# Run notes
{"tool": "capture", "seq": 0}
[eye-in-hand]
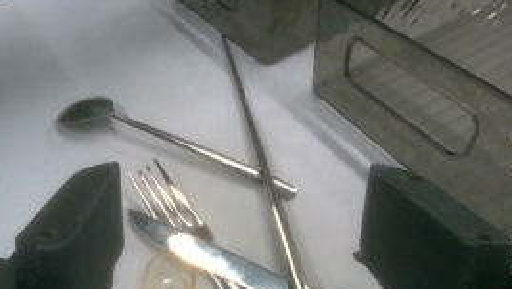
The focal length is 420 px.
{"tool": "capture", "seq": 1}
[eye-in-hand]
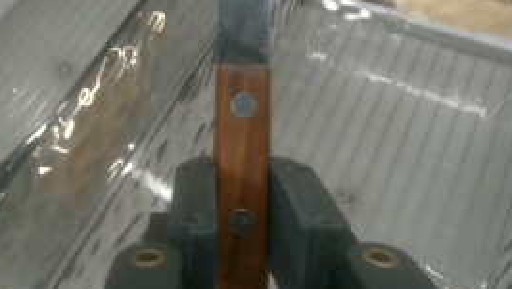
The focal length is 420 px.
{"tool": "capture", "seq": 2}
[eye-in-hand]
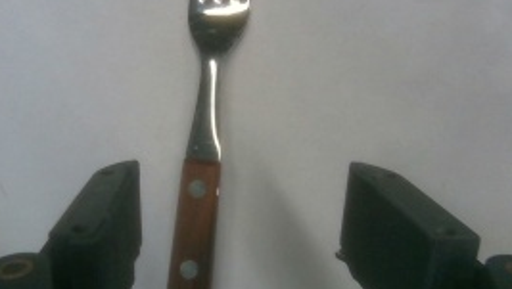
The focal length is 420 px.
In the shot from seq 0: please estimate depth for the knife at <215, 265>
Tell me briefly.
Looks like 20.6 centimetres.

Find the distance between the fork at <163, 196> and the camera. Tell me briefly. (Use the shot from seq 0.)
Looks like 24.3 centimetres.

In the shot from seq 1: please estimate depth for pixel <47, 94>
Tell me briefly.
25.3 centimetres or so.

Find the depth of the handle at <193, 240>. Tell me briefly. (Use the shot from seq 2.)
13.9 centimetres or so.

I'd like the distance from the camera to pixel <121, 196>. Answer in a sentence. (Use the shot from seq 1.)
It's about 14.9 centimetres away.

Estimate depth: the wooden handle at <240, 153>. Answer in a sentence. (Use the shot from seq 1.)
It's 8.5 centimetres away.

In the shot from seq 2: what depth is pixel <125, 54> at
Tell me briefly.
Approximately 16.2 centimetres.

